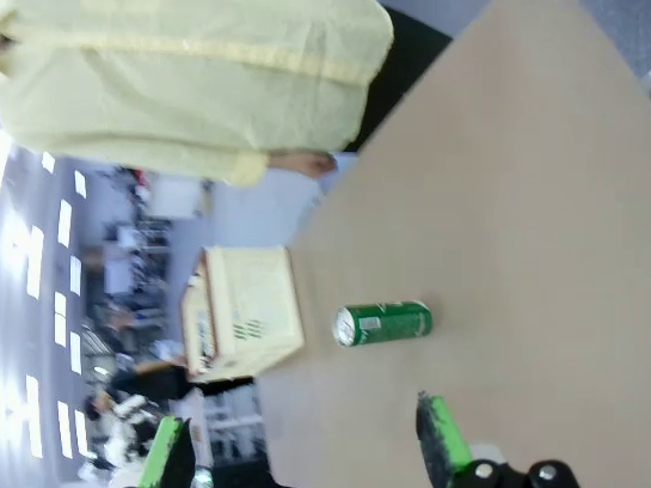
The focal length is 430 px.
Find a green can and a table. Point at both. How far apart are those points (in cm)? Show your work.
Green can: pixel (384, 323), depth ≈ 53.8 cm
Table: pixel (524, 217), depth ≈ 43.3 cm
Offset across the image ≈ 19.0 cm
Depth offset = 53.8 − 43.3 = 10.5 cm
Straight-line distance = √(offset across the image² + depth offset²) = √(19.0² + 10.5²) = 21.7 cm
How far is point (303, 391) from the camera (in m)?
0.969
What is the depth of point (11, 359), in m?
3.452
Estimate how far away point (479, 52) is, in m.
0.457
